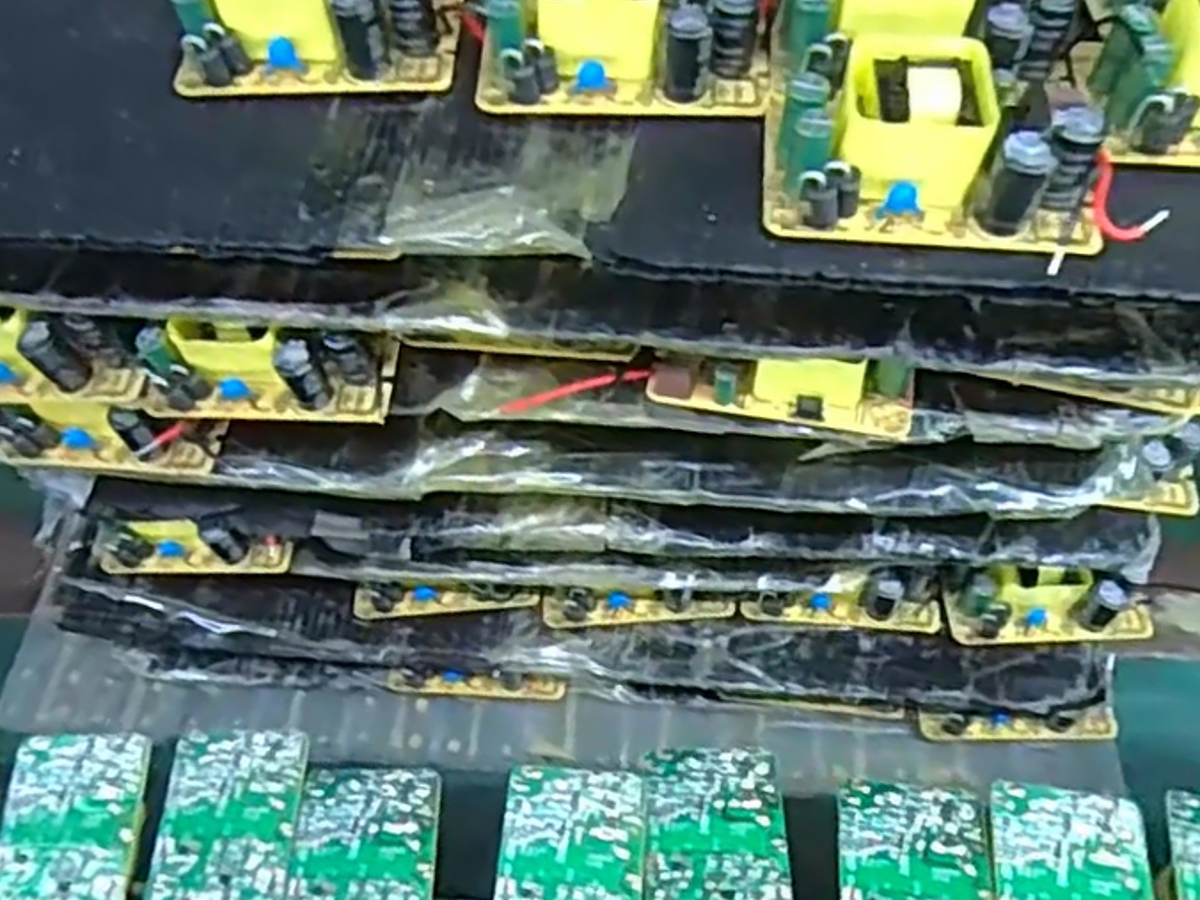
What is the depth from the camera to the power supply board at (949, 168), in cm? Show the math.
Edges: (763, 158), (1167, 214)
True size parallel to the image plane ~ 7.9 cm
Size in pixels = sqrt((1167 - 763)**2 + (214 - 158)**2) = 408 px
Focal length ~ 1020 px
Depth = focal length * true size / size in pixels = 1020 * 7.9 / 408 = 19.8 cm
